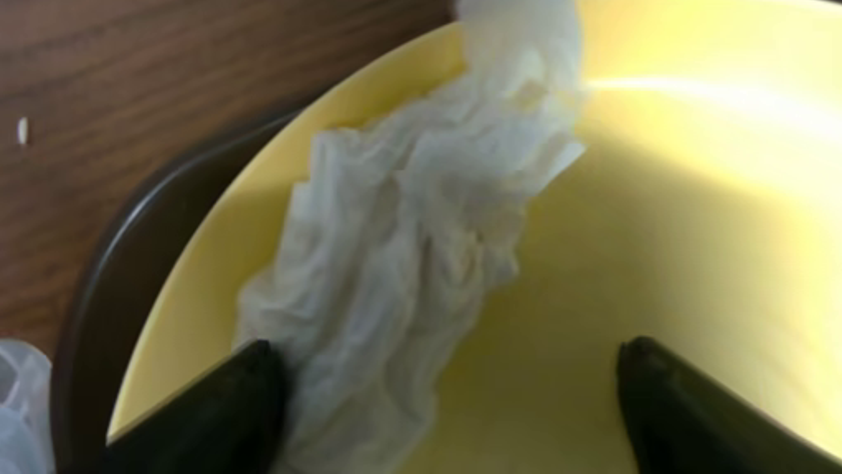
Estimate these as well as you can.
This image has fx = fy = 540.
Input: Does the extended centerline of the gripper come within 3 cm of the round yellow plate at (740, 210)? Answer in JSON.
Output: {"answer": false}
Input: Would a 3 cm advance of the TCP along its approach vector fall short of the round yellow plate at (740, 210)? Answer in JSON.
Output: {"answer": false}
